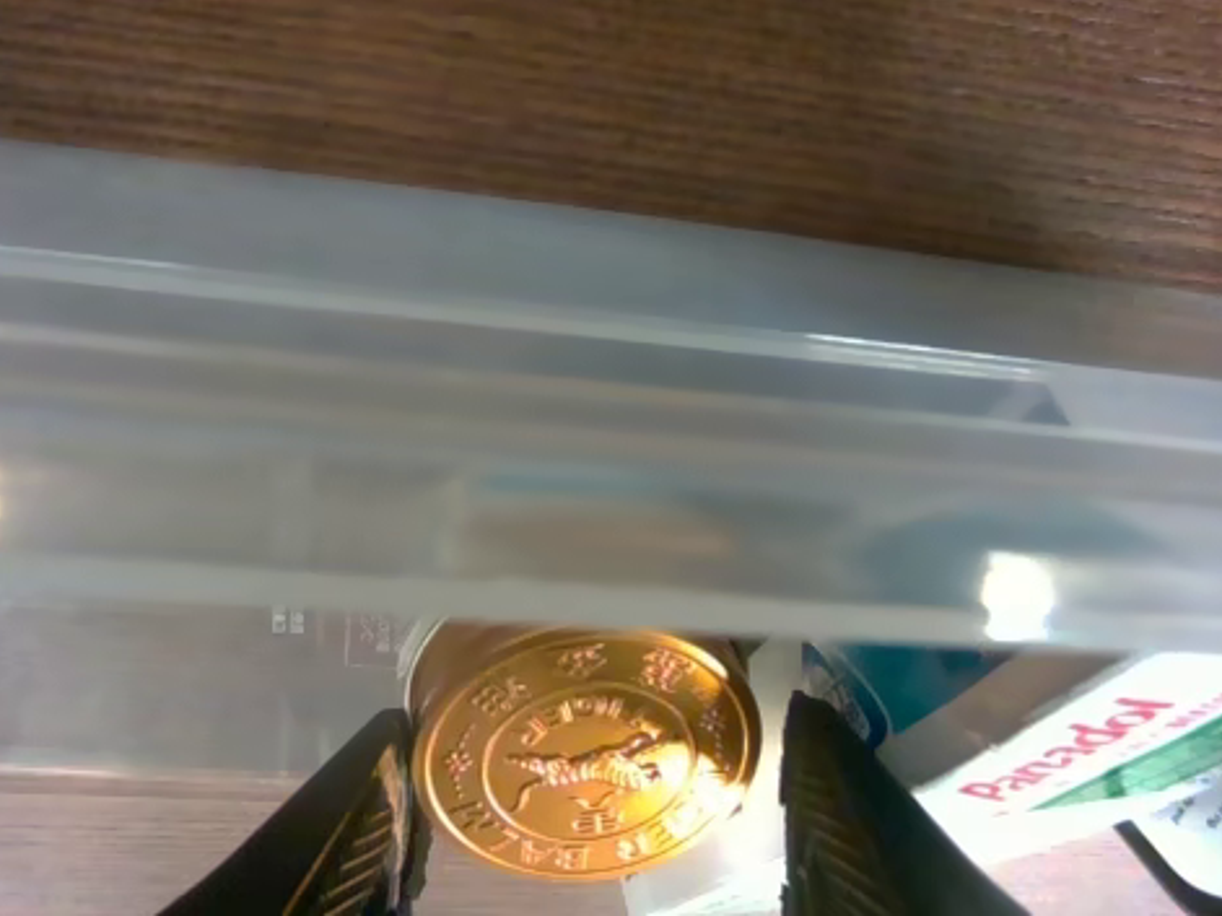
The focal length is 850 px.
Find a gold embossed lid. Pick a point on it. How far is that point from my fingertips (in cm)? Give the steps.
Where the fingertips would meet: pixel (564, 755), depth ≈ 9.5 cm
Gold embossed lid: pixel (587, 738), depth ≈ 8.8 cm
Ahead = object depth − fingertip depth = 8.8 − 9.5 = -0.7 cm
Right of the fingertips ≈ 0.2 cm
Down from the fingertips ≈ -0.4 cm
Total distance = √(ahead² + right² + down²) = √((-0.7)² + 0.2² + (-0.4)²) = 0.8 cm
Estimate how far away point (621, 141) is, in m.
0.118
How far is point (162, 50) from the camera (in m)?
0.108
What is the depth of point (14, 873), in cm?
16.7
